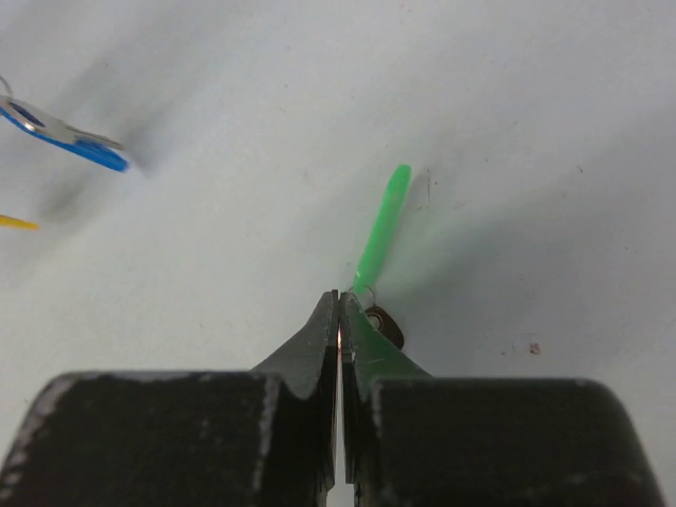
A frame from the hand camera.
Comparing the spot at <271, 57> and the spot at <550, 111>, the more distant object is the spot at <271, 57>.
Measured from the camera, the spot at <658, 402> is 0.139 metres away.
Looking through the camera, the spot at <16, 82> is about 0.215 metres away.
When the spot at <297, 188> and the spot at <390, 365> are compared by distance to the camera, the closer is the spot at <390, 365>.
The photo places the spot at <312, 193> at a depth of 0.174 metres.
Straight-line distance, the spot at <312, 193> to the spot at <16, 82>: 0.176 metres.
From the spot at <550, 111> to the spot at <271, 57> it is 0.121 metres.
